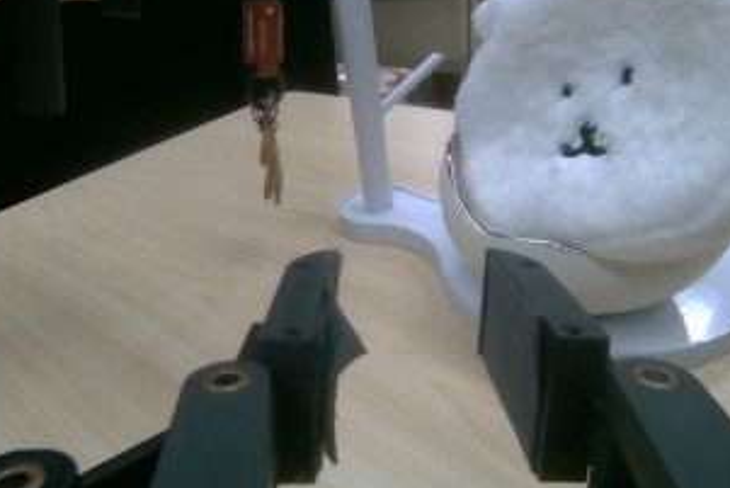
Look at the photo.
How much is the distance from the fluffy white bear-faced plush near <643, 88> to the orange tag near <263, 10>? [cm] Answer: Roughly 19.5 cm.
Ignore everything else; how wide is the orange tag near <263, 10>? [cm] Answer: 2.2 cm or so.
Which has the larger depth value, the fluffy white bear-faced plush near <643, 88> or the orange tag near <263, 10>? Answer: The orange tag is the farther one.
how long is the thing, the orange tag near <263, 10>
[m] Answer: It measures roughly 0.039 m.
